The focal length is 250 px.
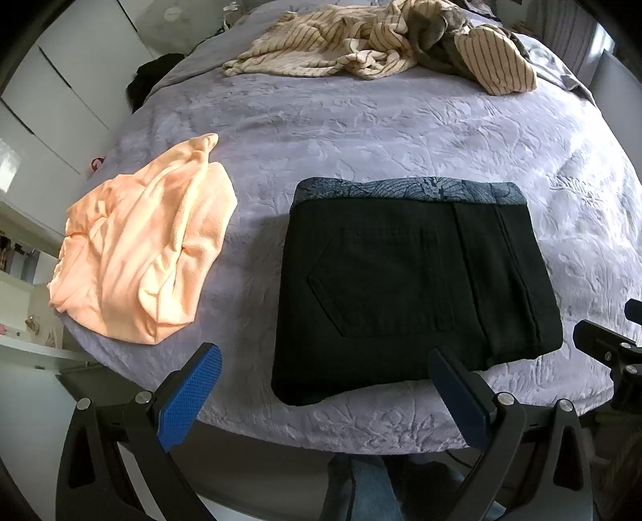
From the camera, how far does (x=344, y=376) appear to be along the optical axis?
166 millimetres

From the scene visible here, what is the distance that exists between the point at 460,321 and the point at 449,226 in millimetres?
87

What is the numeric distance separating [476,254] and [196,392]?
0.737 ft

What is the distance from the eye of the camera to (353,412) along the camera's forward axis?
0.665 feet

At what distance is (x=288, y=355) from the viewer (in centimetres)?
17.7

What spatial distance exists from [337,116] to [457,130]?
187 millimetres

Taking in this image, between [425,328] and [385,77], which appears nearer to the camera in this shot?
[425,328]

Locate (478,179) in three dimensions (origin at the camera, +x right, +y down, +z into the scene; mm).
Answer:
(208, -125, 265)

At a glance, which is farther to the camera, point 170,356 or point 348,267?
point 170,356

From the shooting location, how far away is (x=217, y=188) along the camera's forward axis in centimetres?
29.9

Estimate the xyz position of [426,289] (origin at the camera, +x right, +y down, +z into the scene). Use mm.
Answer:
(82, 13, 184)

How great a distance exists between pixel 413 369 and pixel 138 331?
305 mm

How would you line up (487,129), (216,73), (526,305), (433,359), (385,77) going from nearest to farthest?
(433,359)
(526,305)
(487,129)
(385,77)
(216,73)

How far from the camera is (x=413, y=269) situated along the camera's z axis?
191 mm

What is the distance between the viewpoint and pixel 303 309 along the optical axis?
18.4cm

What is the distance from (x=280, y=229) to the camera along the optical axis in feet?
0.888

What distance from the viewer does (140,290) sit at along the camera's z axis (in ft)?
0.763

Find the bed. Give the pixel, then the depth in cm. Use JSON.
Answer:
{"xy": [360, 133], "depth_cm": 30.5}
